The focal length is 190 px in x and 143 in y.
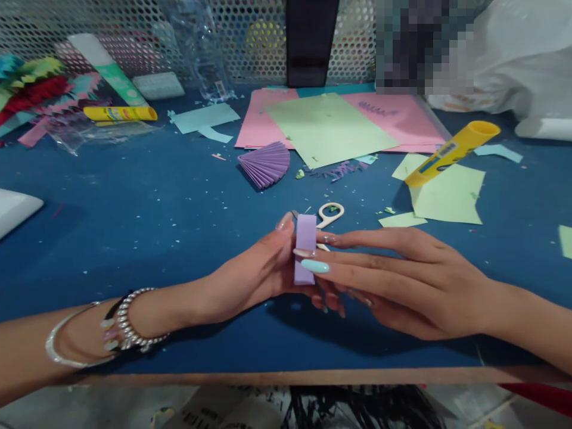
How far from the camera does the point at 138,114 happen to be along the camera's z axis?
0.31 metres

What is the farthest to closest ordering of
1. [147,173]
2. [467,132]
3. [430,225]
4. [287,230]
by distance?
1. [147,173]
2. [430,225]
3. [467,132]
4. [287,230]

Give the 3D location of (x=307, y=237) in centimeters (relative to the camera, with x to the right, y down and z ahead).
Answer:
(1.7, 2.4, 14.4)

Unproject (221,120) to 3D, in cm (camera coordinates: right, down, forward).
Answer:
(-11.1, -21.4, 32.2)

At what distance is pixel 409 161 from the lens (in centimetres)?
26.6

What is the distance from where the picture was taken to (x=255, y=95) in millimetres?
358

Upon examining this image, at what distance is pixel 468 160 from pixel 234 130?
363 millimetres

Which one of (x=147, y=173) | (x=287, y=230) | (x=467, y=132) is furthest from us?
(x=147, y=173)

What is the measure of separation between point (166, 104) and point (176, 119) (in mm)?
72

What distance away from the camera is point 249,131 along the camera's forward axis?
30.2cm

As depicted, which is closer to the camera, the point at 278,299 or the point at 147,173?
the point at 278,299

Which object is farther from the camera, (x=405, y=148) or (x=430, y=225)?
(x=405, y=148)

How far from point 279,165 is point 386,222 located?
0.16 metres

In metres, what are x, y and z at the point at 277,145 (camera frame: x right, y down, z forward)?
(-0.011, -0.129, 0.265)

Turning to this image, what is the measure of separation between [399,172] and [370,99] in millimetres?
221

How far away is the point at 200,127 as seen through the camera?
311 mm

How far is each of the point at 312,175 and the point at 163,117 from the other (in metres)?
0.30

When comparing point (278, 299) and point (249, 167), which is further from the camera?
point (249, 167)

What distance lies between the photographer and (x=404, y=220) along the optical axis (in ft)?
0.71

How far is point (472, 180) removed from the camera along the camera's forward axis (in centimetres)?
24.4

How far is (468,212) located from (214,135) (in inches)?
14.95

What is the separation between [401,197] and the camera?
23.3cm

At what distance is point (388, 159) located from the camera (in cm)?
26.7
